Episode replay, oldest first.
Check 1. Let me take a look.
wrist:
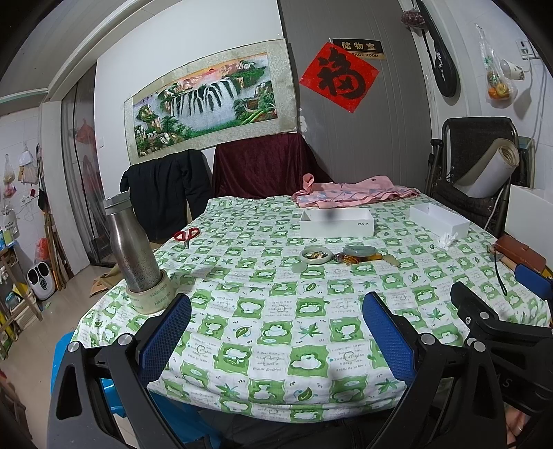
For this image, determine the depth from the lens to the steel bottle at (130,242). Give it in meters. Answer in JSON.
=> {"estimate_m": 0.286}
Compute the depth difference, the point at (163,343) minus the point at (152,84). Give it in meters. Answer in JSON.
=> {"estimate_m": -0.886}
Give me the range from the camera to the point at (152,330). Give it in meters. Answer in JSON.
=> {"estimate_m": 0.071}
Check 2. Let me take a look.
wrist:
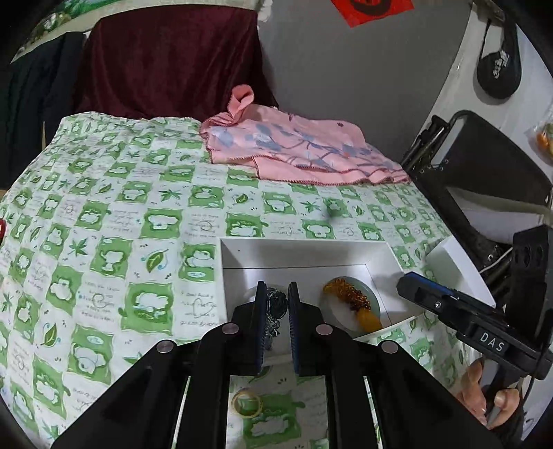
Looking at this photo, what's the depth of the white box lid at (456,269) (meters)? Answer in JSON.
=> {"estimate_m": 0.251}
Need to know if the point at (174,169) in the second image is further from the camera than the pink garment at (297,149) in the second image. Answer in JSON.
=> {"estimate": false}
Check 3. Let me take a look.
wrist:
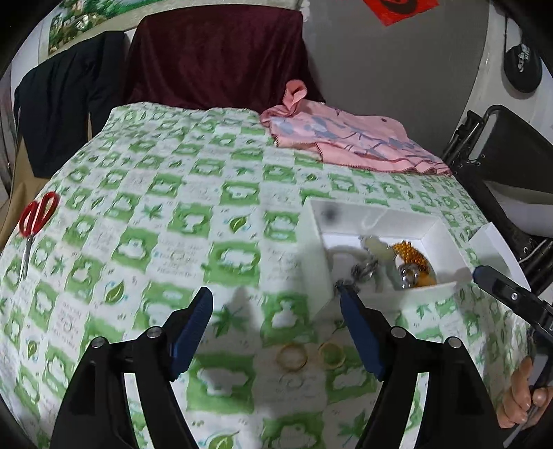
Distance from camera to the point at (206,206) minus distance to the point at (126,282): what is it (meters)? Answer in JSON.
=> {"estimate_m": 0.074}
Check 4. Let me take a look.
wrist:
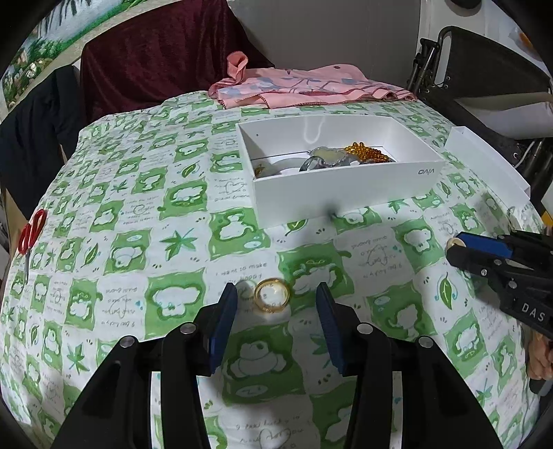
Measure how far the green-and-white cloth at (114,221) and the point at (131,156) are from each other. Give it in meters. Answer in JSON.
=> {"estimate_m": 0.138}
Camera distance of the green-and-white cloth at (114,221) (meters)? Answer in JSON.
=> {"estimate_m": 0.164}
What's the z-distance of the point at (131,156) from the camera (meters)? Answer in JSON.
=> {"estimate_m": 0.242}
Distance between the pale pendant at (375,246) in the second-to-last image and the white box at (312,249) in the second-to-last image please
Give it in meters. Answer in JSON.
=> {"estimate_m": 0.092}
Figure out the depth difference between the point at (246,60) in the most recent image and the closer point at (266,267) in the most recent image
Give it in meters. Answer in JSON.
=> {"estimate_m": 0.249}
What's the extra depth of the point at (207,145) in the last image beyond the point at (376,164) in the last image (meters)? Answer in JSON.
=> {"estimate_m": 0.103}
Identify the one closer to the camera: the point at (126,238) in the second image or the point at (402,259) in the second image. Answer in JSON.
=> {"estimate": "point at (126,238) in the second image"}
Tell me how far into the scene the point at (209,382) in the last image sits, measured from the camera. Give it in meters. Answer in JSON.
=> {"estimate_m": 0.091}
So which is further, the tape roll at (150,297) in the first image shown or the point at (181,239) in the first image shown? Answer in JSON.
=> {"estimate": "point at (181,239) in the first image shown"}
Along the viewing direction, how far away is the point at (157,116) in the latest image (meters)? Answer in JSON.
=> {"estimate_m": 0.336}
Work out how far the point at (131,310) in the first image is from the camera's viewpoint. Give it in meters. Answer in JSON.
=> {"estimate_m": 0.311}
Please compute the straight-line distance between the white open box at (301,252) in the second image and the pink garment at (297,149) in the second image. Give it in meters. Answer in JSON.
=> {"estimate_m": 0.267}
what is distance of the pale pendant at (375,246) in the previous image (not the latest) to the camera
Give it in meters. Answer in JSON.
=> {"estimate_m": 0.211}
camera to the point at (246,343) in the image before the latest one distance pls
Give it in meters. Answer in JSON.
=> {"estimate_m": 0.134}
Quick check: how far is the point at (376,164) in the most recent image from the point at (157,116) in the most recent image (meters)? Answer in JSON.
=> {"estimate_m": 0.425}
